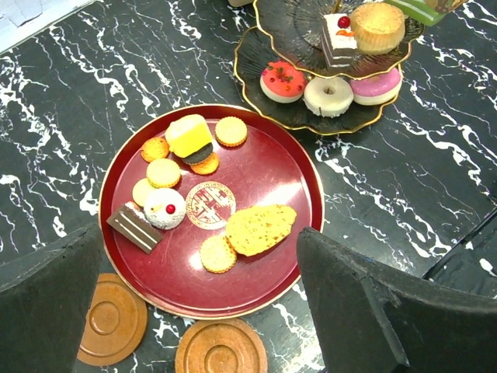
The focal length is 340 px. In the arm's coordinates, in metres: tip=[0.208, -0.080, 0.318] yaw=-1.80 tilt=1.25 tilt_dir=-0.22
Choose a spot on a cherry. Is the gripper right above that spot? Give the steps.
Cherry: at (168, 209)
Going straight down, the gripper lands at: (206, 288)
Offset right in the image ≈ -0.046 m
Offset up in the image ≈ 0.093 m
Image right, in the arm's axes = (cos(yaw), sin(yaw)) = (cos(-1.80), sin(-1.80)) = (-0.227, -0.974)
Image up, in the arm's axes = (-sin(yaw), cos(yaw)) = (0.974, -0.227)
Move = offset right × image right + offset up × image up = -0.046 × (-0.227, -0.974) + 0.093 × (0.974, -0.227) = (0.101, 0.024) m
Target = tip + move = (0.208, -0.080) + (0.101, 0.024) = (0.309, -0.056) m
Length of the move = √(0.101² + 0.024²) = 0.104 m
Lined up (within 0.02 m)? 0.104 ≥ 0.02, so no
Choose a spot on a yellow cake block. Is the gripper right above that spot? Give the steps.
Yellow cake block: at (189, 136)
Going straight down, the gripper lands at: (206, 288)
Offset right in the image ≈ -0.021 m
Offset up in the image ≈ 0.196 m
Image right, in the arm's axes = (cos(yaw), sin(yaw)) = (cos(-1.80), sin(-1.80)) = (-0.227, -0.974)
Image up, in the arm's axes = (-sin(yaw), cos(yaw)) = (0.974, -0.227)
Move = offset right × image right + offset up × image up = -0.021 × (-0.227, -0.974) + 0.196 × (0.974, -0.227) = (0.196, -0.024) m
Target = tip + move = (0.208, -0.080) + (0.196, -0.024) = (0.404, -0.104) m
Length of the move = √(0.196² + (-0.024)²) = 0.197 m
Lined up (within 0.02 m)? 0.197 ≥ 0.02, so no
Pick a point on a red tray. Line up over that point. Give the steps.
Red tray: at (269, 172)
Going straight down, the gripper lands at: (206, 288)
Offset right in the image ≈ 0.091 m
Offset up in the image ≈ 0.161 m
Image right, in the arm's axes = (cos(yaw), sin(yaw)) = (cos(-1.80), sin(-1.80)) = (-0.227, -0.974)
Image up, in the arm's axes = (-sin(yaw), cos(yaw)) = (0.974, -0.227)
Move = offset right × image right + offset up × image up = 0.091 × (-0.227, -0.974) + 0.161 × (0.974, -0.227) = (0.136, -0.125) m
Target = tip + move = (0.208, -0.080) + (0.136, -0.125) = (0.344, -0.205) m
Length of the move = √(0.136² + (-0.125)²) = 0.185 m
Lined up already (within 0.02 m)? 0.185 ≥ 0.02, so no
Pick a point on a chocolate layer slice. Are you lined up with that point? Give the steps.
Chocolate layer slice: at (133, 226)
Going straight down, the gripper lands at: (206, 288)
Offset right in the image ≈ -0.094 m
Offset up in the image ≈ 0.075 m
Image right, in the arm's axes = (cos(yaw), sin(yaw)) = (cos(-1.80), sin(-1.80)) = (-0.227, -0.974)
Image up, in the arm's axes = (-sin(yaw), cos(yaw)) = (0.974, -0.227)
Move = offset right × image right + offset up × image up = -0.094 × (-0.227, -0.974) + 0.075 × (0.974, -0.227) = (0.094, 0.075) m
Target = tip + move = (0.208, -0.080) + (0.094, 0.075) = (0.302, -0.005) m
Length of the move = √(0.094² + 0.075²) = 0.120 m
Lined up (within 0.02 m)? 0.120 ≥ 0.02, so no
